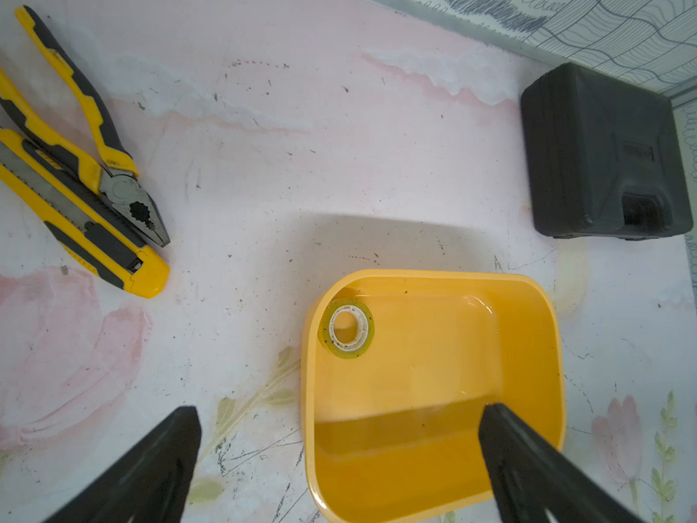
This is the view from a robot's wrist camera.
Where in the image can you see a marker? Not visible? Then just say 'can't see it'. can't see it
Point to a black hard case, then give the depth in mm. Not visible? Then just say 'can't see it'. [604, 154], 352 mm
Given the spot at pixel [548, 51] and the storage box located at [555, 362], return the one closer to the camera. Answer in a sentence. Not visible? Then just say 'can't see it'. That's the storage box located at [555, 362].
